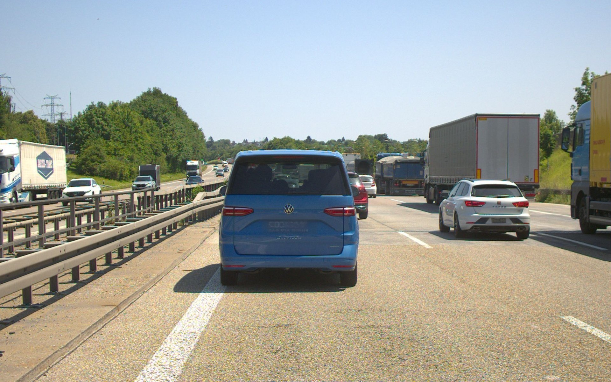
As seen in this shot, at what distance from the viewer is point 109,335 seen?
10379 mm

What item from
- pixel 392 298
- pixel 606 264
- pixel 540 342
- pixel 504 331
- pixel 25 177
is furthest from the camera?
pixel 25 177

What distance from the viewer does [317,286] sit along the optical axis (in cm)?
1514

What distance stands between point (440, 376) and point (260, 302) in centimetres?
508

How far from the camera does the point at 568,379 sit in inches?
320

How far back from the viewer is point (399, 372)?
846 centimetres

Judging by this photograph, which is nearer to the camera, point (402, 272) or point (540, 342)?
point (540, 342)

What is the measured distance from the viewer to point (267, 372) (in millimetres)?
8511

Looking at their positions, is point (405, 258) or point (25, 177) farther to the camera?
point (25, 177)

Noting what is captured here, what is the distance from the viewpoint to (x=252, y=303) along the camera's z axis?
13025 mm

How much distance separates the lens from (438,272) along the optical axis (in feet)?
55.9

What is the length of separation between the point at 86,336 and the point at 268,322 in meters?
2.21

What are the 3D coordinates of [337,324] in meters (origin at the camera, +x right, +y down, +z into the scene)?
(0.35, 1.40, 11.23)

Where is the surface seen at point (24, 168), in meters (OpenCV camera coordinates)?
(-15.92, -1.07, 62.20)

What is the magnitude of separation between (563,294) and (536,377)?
6192 mm

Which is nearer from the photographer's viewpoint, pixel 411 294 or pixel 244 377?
pixel 244 377

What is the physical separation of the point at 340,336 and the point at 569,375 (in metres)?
2.58

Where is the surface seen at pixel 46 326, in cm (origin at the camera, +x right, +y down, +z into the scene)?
(-245, 132, 1040)

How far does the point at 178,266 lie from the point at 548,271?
19.6 ft

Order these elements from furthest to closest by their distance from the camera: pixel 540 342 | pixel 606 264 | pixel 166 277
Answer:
pixel 606 264 → pixel 166 277 → pixel 540 342

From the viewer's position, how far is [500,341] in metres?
10.2

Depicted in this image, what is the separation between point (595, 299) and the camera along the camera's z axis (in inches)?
544

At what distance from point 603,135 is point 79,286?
1718cm
